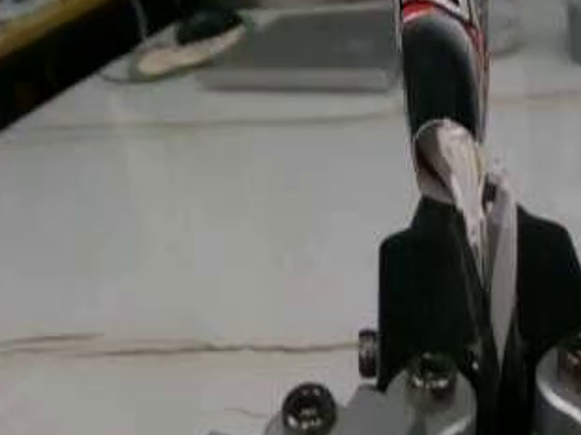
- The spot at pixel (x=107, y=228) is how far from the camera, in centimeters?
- about 62.2 cm
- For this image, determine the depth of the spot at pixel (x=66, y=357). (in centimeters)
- about 48.1 cm
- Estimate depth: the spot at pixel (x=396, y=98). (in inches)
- about 25.3 in
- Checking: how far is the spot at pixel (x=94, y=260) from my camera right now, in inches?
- about 22.9 in
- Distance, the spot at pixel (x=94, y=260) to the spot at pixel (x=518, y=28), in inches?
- about 18.4 in
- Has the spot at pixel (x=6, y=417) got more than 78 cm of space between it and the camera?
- nope
